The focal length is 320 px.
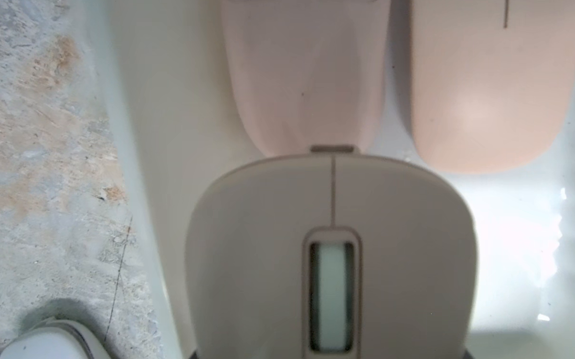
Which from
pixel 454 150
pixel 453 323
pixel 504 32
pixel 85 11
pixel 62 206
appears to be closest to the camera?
pixel 453 323

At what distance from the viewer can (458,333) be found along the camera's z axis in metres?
0.062

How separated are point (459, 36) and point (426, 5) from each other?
0.015m

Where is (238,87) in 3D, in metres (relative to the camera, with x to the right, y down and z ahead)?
(-0.016, -0.030, 0.111)

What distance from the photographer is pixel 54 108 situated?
0.165 meters

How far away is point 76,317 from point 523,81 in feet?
0.813

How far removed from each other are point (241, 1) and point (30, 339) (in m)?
0.199

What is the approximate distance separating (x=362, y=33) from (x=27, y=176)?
17.7cm

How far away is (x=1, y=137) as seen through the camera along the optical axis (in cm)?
17.5

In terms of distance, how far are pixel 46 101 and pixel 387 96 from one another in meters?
0.158

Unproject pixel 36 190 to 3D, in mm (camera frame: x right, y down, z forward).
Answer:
(-125, 4, 181)

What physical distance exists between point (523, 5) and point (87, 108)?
0.606ft

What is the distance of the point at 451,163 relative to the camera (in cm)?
12.0

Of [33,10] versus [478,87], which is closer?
[478,87]

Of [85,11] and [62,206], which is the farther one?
[62,206]

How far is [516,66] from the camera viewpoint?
98 mm

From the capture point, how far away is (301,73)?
10.4 centimetres

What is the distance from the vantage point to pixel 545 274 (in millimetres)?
142

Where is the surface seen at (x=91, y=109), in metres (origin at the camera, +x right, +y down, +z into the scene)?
(-0.090, -0.032, 0.161)

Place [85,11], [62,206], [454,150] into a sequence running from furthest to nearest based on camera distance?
[62,206] → [85,11] → [454,150]

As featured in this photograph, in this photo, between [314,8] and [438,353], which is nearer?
[438,353]

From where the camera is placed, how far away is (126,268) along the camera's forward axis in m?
0.189

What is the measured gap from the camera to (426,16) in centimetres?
10.0
